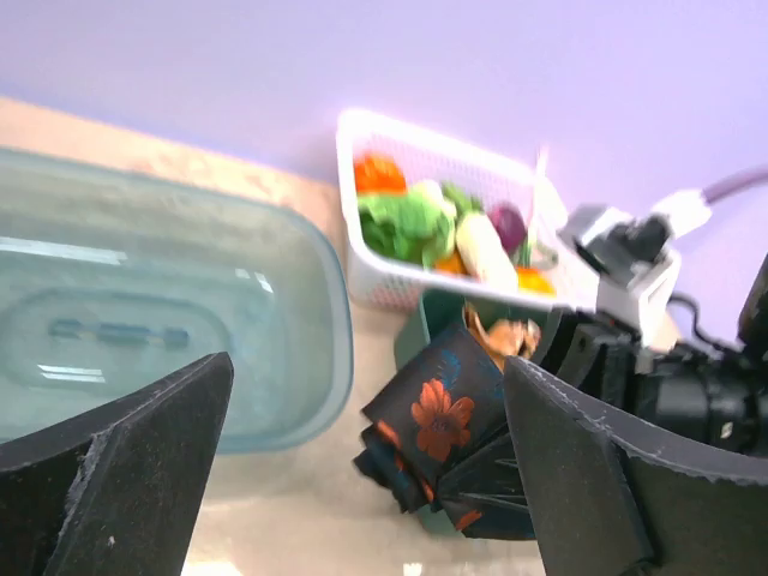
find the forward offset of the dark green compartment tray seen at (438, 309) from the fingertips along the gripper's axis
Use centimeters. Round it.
Roughly 24 cm
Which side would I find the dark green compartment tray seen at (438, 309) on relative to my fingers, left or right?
Right
